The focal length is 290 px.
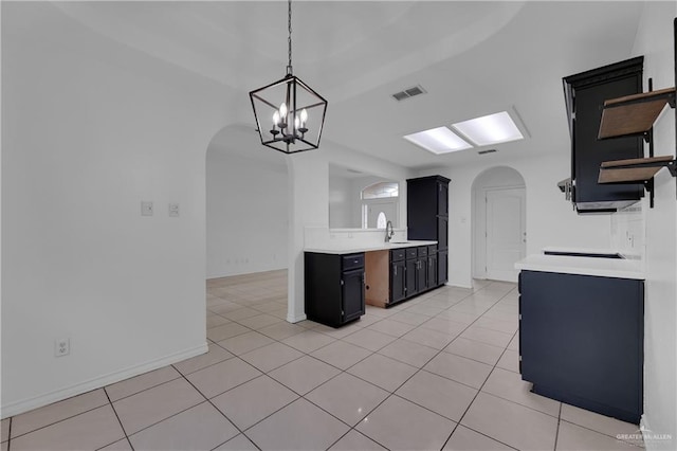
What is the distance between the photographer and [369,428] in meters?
1.70

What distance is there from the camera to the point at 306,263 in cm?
376

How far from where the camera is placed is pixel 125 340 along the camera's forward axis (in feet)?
7.44

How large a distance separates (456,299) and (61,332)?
15.7 ft

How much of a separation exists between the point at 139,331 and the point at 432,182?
4998 millimetres

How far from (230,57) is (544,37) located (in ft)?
7.93

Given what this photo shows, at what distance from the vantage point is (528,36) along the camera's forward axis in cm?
194

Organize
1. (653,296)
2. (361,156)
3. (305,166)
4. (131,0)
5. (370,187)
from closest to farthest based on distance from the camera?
(653,296) → (131,0) → (305,166) → (361,156) → (370,187)

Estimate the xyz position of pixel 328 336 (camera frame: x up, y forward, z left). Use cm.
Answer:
(-121, 315, 11)

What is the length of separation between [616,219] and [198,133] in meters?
4.51

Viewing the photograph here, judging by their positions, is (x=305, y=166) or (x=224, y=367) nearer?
(x=224, y=367)

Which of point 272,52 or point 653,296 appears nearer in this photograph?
point 653,296

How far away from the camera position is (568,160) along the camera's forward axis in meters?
4.58

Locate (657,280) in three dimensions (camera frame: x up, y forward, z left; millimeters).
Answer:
(-261, 1378, -1529)

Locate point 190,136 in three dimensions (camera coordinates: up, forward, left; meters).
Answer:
(0.83, 2.66, 1.37)

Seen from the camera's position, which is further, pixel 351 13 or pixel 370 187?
pixel 370 187

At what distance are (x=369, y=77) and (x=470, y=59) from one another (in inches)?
33.9

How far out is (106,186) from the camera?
2197 millimetres

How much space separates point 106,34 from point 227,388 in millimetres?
2662

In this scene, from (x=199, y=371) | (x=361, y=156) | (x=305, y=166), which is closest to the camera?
(x=199, y=371)

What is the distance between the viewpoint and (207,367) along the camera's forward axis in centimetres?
244

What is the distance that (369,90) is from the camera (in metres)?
2.70

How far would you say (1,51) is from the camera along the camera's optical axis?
5.87 feet
